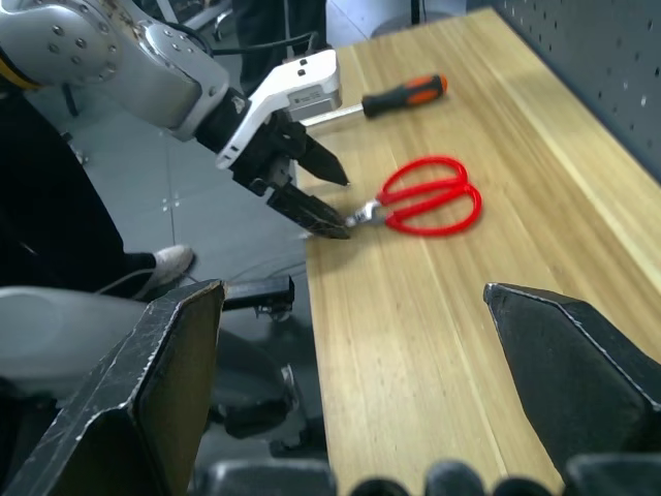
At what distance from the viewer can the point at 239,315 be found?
3.407 feet

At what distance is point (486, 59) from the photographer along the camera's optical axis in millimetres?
467

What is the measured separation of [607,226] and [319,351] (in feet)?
0.75

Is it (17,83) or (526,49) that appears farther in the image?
(526,49)

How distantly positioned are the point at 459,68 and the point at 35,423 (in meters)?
0.54

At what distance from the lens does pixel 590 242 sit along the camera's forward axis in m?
0.29

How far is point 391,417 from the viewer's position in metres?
0.25

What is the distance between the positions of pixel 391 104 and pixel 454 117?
0.215ft

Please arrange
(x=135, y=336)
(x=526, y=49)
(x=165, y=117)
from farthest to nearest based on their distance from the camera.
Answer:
(x=526, y=49) > (x=165, y=117) > (x=135, y=336)

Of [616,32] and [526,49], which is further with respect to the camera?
[526,49]

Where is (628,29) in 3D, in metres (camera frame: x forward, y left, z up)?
(0.321, -0.237, 0.172)

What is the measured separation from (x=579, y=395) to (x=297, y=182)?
0.34 meters

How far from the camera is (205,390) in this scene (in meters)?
0.09

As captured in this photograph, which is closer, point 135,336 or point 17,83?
point 135,336

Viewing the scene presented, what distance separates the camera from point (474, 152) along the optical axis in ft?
1.22

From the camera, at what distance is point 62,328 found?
0.33 metres

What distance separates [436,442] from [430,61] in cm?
42.2

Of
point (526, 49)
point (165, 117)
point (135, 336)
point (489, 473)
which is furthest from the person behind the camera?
point (526, 49)

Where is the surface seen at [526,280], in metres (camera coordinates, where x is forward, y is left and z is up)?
(0.284, -0.139, -0.023)

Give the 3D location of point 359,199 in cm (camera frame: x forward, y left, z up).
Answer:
(35.9, -2.9, 4.2)

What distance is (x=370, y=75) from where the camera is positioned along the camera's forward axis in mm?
488

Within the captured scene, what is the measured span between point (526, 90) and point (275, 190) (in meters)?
0.29

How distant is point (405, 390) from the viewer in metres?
0.26
